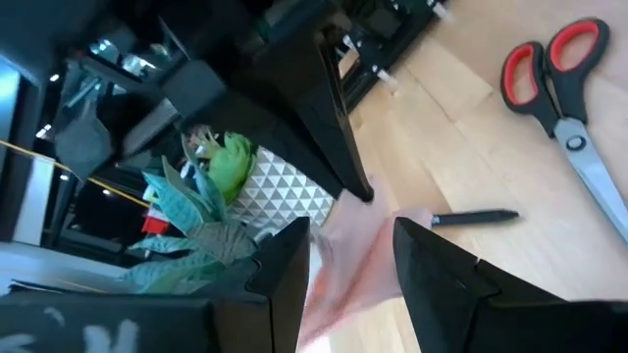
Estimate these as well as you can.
Of the black pen at 471,217 and pixel 93,208, nearest the camera position is the black pen at 471,217.
Pixel 321,75 has a depth from the camera of 11.9 cm.
The distance separating pixel 602,161 and pixel 321,75 is roughly 20.5 cm.
The distance of the black pen at 471,217 from pixel 267,161 is about 24.2 cm.
